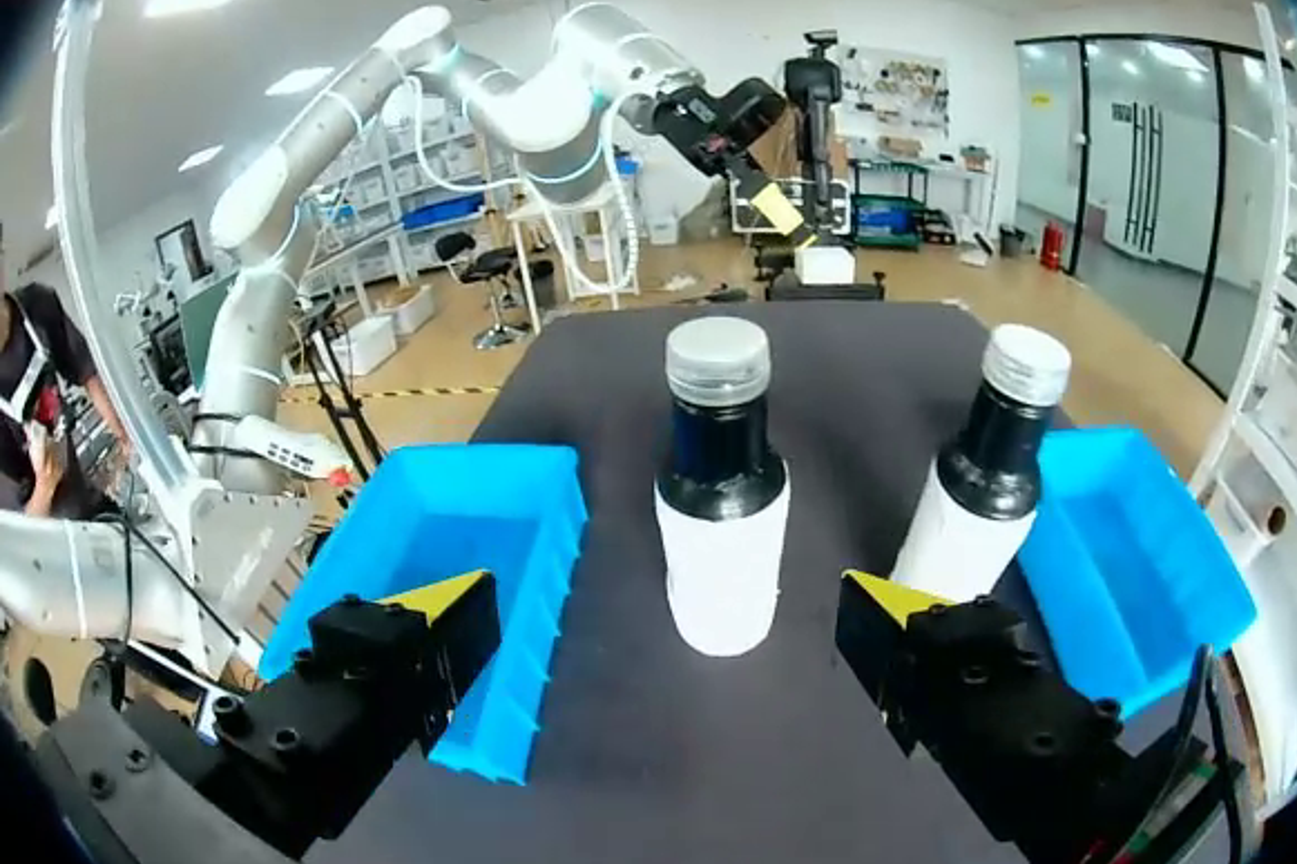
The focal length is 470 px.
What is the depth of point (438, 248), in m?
2.205
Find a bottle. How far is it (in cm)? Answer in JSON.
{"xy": [974, 516], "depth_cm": 18.7}
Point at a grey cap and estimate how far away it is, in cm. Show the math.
Position in the image: (717, 356)
Opposite edges: (666, 362), (771, 362)
Size in pixels = 771 - 666 = 105 px
Actual size ≈ 3.9 cm
Distance = focal length × actual size / size in pixels = 470 × 3.9 / 105 = 17.5 cm
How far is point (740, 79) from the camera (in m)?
3.391
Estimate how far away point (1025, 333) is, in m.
0.172
